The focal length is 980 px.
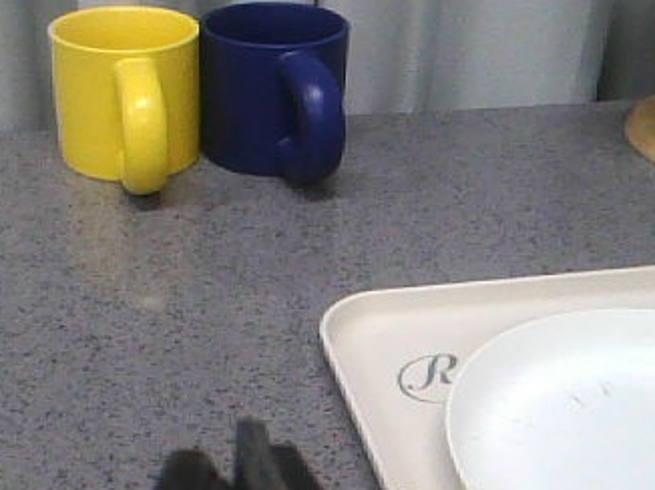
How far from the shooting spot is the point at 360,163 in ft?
2.014

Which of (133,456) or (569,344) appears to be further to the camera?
(569,344)

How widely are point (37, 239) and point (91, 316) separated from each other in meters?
0.084

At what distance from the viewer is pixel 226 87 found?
0.576 meters

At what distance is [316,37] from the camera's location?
615 millimetres

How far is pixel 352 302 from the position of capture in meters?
0.453

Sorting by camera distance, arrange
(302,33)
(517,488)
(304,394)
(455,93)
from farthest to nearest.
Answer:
(455,93) > (302,33) > (304,394) > (517,488)

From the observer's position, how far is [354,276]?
1.626 feet

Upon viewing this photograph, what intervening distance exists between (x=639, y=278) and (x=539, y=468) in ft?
0.495

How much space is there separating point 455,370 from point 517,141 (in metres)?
0.264

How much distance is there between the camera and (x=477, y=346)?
44.5cm

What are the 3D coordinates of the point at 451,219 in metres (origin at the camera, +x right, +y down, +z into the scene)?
(0.068, -0.014, 0.555)

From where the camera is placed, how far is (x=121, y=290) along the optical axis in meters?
0.473

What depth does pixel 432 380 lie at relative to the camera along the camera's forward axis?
0.421 m

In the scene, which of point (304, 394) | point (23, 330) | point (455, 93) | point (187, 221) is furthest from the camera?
point (455, 93)

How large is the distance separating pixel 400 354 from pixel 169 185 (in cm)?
20.5

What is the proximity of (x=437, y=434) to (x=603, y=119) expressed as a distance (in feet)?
1.203

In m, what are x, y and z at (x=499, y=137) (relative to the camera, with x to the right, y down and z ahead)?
(0.110, -0.069, 0.660)

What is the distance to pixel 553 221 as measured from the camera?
55.7 centimetres

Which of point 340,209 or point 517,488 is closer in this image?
point 517,488

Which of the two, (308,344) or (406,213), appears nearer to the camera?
(308,344)

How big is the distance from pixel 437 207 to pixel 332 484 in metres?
0.239

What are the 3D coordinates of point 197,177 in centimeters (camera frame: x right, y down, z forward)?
(-7.7, -4.0, 58.6)
